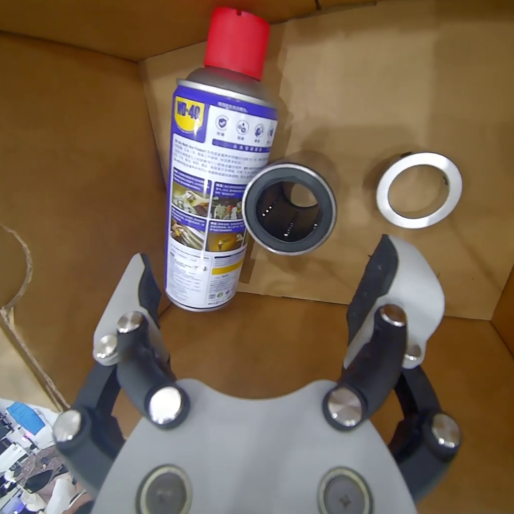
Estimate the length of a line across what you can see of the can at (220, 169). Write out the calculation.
True size ≈ 16.5 cm
Opposite edges: (212, 309), (227, 70)
Size in pixels = sqrt((227 - 212)^2 + (309 - 70)^2) = 239 px
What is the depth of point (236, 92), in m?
0.119
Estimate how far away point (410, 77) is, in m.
0.136
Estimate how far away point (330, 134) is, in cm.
16.3
